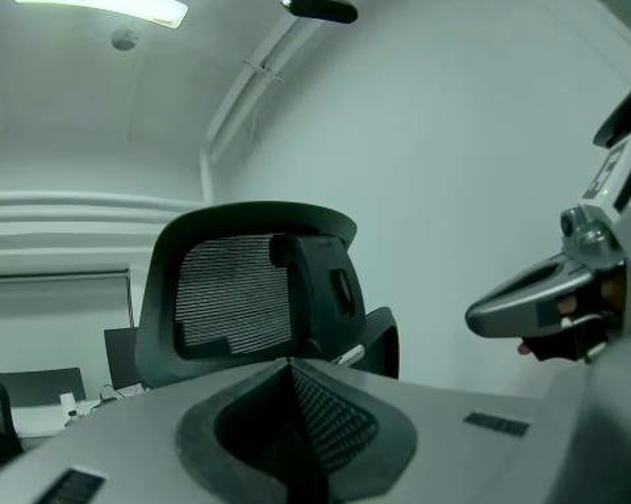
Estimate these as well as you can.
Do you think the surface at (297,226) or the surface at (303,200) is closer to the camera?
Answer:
the surface at (297,226)
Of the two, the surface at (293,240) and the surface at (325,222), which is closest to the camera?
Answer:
the surface at (293,240)
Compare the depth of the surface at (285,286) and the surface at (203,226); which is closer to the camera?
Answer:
the surface at (203,226)
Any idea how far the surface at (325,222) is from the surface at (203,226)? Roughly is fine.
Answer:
0.13 m
